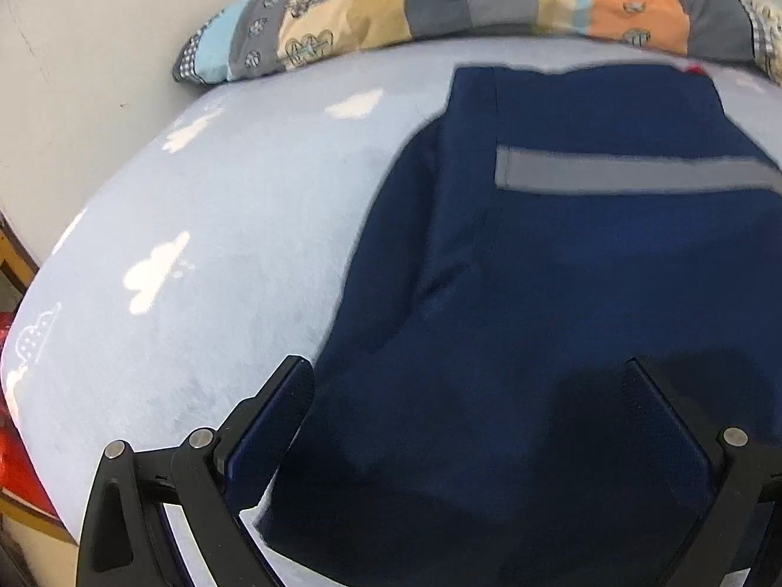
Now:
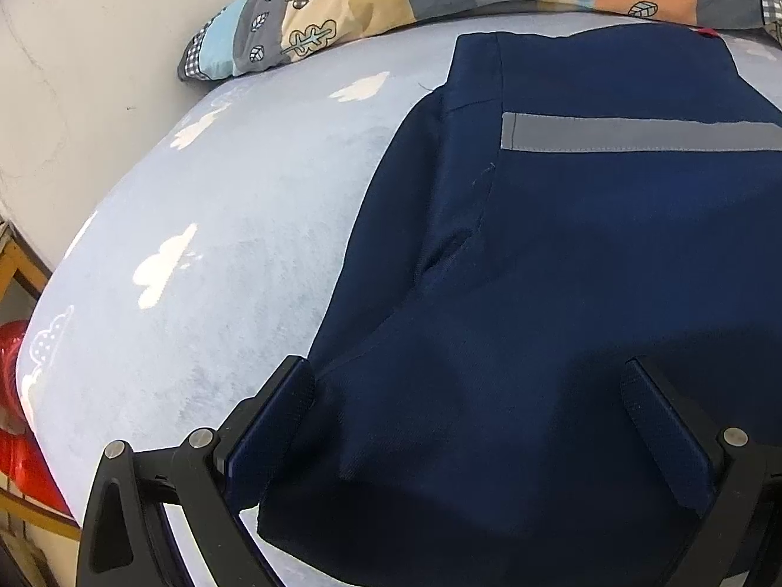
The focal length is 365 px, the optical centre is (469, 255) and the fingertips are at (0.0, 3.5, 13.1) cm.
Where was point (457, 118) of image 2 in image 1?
[454, 152]
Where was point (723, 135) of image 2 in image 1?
[706, 173]
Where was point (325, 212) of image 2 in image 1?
[320, 231]
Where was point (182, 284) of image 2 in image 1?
[174, 292]
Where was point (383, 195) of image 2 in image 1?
[383, 221]
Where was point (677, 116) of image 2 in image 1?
[662, 153]
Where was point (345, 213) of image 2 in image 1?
[340, 233]
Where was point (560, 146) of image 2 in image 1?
[551, 181]
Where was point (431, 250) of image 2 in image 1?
[429, 279]
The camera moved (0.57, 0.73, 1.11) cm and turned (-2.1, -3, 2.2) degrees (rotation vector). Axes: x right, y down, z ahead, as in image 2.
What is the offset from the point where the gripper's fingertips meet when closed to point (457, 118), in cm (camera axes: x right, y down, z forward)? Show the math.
In image 1: (454, 152)
Lens distortion: too large to triangulate
Depth by eye: about 17.8 cm
Right of the camera: about -0.6 cm
Down from the camera: about -7.0 cm
Offset = (right, down, depth) - fingertips = (-0.6, -7.0, 17.8) - (0.0, 3.5, 13.1) = (-0.6, -10.5, 4.7) cm
Is that point where the fingertips would close? no
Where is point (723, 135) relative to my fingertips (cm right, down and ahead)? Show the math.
In image 1: (706, 173)
Lens distortion: too large to triangulate
Depth by eye: about 15.4 cm
Right of the camera: about 13.7 cm
Down from the camera: about -6.5 cm
Offset = (right, down, depth) - fingertips = (13.7, -6.5, 15.4) - (0.0, 3.5, 13.1) = (13.7, -10.0, 2.3) cm
Is that point where the fingertips would close? no
